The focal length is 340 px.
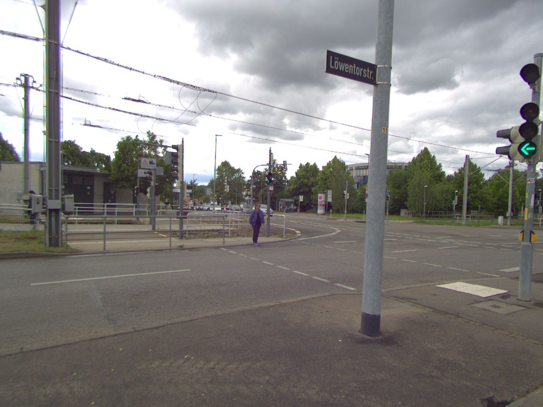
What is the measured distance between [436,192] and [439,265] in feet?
166

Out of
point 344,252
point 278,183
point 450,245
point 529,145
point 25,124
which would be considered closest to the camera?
point 529,145

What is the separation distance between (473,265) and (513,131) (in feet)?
13.9

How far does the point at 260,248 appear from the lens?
35.7 feet

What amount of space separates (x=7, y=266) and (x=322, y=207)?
195 feet

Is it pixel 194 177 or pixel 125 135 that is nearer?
pixel 125 135

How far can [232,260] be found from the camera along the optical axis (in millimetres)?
8346

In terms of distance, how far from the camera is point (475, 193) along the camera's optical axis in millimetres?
65432

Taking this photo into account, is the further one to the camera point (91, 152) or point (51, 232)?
point (91, 152)

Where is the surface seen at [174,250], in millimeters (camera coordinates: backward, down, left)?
(-9965, 1328, 2875)

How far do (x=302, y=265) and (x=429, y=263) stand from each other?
11.5ft

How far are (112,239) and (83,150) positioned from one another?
44.7 m

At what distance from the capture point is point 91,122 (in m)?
19.8

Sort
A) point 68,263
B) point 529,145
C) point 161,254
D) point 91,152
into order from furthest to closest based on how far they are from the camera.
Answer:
point 91,152 → point 161,254 → point 68,263 → point 529,145

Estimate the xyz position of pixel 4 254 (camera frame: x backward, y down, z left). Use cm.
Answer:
(-813, 120, 659)

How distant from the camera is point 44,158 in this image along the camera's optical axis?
9.35 meters

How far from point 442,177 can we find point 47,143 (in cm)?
5965

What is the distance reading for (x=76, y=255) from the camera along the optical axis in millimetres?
8434

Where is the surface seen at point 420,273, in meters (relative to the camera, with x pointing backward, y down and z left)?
(-7.63, 1.49, -3.28)

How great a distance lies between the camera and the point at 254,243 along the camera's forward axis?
12074mm

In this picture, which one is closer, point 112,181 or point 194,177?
point 112,181

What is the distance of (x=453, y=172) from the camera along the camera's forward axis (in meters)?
68.4

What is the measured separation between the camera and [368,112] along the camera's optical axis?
357cm
